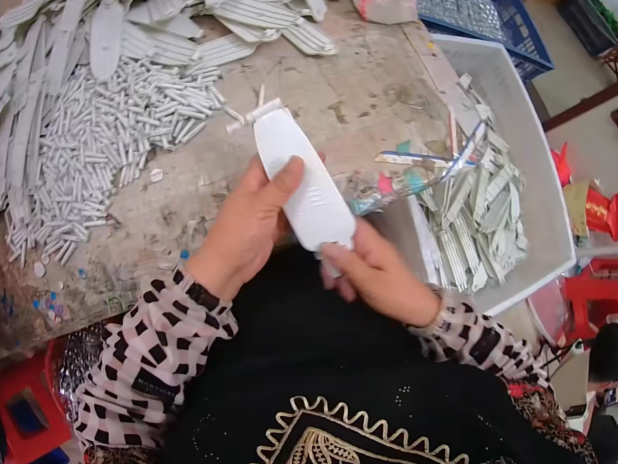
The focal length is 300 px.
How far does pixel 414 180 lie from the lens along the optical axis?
39.6 centimetres

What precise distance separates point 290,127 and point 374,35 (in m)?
0.315

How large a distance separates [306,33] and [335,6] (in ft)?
0.343

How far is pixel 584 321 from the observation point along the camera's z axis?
45.25 inches

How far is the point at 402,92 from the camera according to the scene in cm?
41.3

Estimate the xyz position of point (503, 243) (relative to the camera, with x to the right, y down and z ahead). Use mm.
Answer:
(639, 46, 850)

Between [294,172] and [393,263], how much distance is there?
0.409 feet

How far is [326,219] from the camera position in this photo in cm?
27.7

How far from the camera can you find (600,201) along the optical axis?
1.095 m

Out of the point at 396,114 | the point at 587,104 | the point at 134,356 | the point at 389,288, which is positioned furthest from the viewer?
the point at 587,104

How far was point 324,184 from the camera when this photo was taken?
266mm

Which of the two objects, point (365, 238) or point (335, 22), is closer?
point (365, 238)

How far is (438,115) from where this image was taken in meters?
0.418

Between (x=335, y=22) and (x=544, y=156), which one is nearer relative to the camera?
(x=335, y=22)

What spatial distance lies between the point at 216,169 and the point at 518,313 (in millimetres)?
1590

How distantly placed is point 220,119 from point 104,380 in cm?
33.4

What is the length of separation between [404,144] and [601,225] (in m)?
1.648

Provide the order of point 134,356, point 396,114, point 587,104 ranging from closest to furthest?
point 134,356 → point 396,114 → point 587,104

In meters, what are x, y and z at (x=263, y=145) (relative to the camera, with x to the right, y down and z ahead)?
(-0.041, -0.077, 0.260)

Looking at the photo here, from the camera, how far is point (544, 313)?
1.345m

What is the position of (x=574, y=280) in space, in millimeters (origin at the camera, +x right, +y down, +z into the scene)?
(1566, 320, 1272)

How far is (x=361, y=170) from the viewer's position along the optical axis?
385 millimetres
